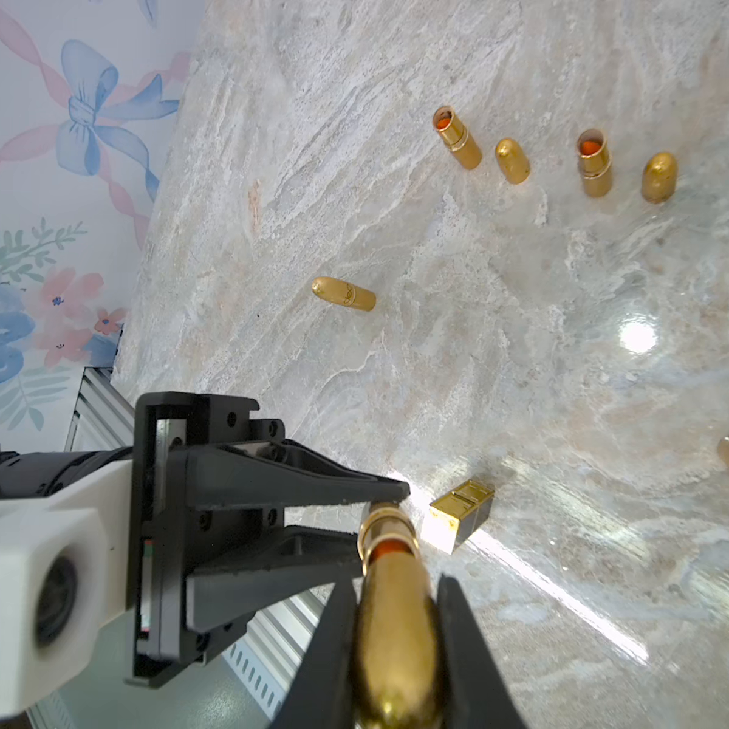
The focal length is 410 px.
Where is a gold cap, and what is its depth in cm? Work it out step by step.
Position in the image: (661, 171)
Endpoints: (655, 203), (663, 151)
Apparent span = √((663 − 655)² + (203 − 151)²) = 53 px
True span ≈ 3.1 cm
Depth = focal length × true span / apparent span = 410 × 3.1 / 53 = 24.0 cm
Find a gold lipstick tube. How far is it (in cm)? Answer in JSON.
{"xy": [592, 143], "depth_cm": 23.8}
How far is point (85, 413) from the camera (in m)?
0.630
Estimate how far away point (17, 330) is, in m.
0.549
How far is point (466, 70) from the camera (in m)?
0.337
